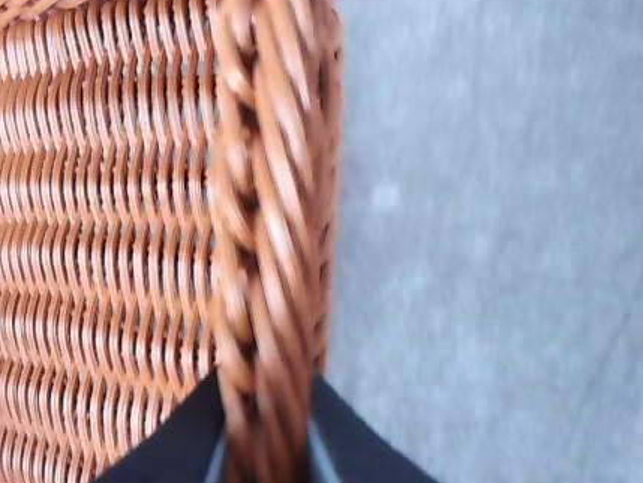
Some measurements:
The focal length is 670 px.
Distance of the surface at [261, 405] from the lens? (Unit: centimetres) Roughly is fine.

Estimated at 9 centimetres.

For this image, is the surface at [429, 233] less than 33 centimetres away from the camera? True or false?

true

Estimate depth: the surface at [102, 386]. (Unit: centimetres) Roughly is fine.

18 centimetres.

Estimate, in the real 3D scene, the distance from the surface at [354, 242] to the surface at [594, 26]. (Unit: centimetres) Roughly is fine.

That's roughly 11 centimetres.

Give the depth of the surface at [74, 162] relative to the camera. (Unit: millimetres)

About 198 millimetres from the camera.

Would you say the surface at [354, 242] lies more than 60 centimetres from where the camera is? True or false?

false

